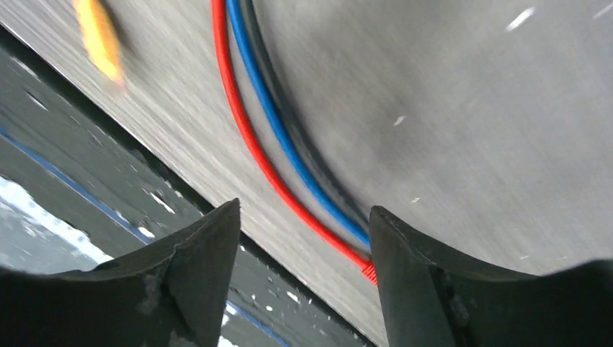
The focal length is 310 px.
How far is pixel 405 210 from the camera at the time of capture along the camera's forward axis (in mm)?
185

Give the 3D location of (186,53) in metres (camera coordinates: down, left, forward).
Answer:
(-0.063, 0.063, 0.161)

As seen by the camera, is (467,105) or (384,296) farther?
(467,105)

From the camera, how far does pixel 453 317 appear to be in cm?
6.2

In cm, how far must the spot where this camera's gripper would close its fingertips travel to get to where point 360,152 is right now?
4.8

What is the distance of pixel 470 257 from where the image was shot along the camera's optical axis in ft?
0.27

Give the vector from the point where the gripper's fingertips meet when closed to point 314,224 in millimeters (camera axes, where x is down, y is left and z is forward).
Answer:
(15, -7, 51)

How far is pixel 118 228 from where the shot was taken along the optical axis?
0.796 ft

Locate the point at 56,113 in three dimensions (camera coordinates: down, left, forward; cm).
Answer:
(-3.9, 16.0, 19.6)

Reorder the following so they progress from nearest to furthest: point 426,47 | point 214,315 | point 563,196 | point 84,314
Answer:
point 84,314
point 214,315
point 426,47
point 563,196

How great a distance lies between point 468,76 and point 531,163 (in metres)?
0.06

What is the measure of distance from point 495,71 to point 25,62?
25.5 cm

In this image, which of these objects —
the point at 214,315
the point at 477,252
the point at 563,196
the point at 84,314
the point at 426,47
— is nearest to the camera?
the point at 84,314

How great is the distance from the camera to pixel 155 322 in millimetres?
70

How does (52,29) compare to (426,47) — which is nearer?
(426,47)

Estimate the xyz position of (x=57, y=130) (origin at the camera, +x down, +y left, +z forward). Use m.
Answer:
(-0.029, 0.165, 0.204)

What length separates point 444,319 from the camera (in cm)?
6.6

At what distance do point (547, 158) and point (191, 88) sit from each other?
188mm

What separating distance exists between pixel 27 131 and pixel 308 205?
0.20 meters

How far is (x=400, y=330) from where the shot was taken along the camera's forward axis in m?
0.10

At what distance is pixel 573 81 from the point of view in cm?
13.4

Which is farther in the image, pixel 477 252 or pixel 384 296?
pixel 477 252

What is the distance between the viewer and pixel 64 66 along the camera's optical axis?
17.9 cm

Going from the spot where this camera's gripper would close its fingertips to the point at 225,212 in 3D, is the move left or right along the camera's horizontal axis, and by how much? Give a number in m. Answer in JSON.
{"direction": "left", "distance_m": 0.031}

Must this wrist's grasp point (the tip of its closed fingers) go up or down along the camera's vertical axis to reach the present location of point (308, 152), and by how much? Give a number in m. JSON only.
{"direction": "up", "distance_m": 0.030}

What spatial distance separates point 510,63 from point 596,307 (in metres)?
0.13

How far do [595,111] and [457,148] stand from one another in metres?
0.06
